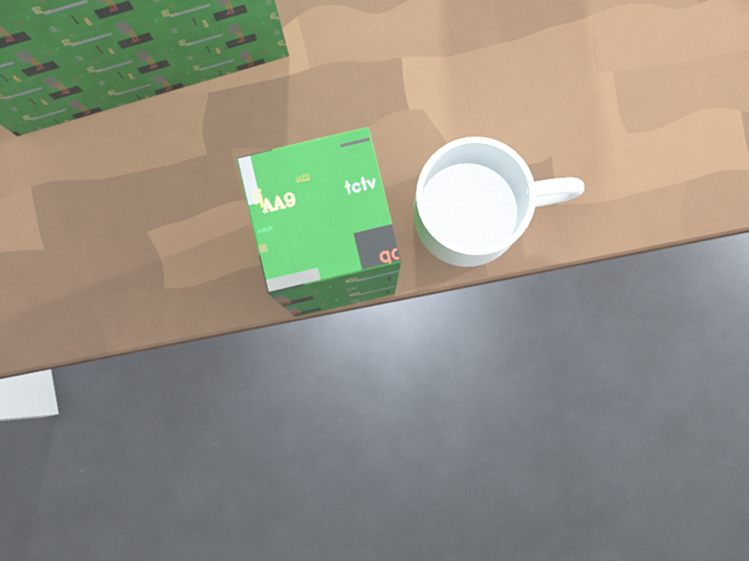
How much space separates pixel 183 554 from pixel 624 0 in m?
1.009

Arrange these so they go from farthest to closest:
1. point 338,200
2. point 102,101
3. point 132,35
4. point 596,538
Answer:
point 596,538
point 102,101
point 132,35
point 338,200

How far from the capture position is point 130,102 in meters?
0.830

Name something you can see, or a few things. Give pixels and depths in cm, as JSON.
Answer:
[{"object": "mug", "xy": [479, 200], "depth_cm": 82.2}]

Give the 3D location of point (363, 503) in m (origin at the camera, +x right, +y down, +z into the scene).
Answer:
(-0.014, 0.292, 1.574)

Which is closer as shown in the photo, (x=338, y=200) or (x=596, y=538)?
(x=338, y=200)

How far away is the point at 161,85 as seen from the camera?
32.02 inches

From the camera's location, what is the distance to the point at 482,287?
1.599 metres

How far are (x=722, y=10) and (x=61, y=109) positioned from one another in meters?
0.458

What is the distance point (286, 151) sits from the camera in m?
0.615

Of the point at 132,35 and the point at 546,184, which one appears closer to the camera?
the point at 132,35

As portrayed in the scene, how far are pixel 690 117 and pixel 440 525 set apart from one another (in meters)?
0.868

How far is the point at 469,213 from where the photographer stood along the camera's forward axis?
0.821 meters

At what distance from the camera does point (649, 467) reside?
5.176 ft

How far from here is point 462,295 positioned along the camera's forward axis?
5.243ft

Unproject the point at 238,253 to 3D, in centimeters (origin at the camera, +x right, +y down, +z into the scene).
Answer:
(-9.3, -1.8, 82.3)

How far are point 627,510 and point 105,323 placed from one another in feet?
3.122

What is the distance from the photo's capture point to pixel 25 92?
29.27 inches
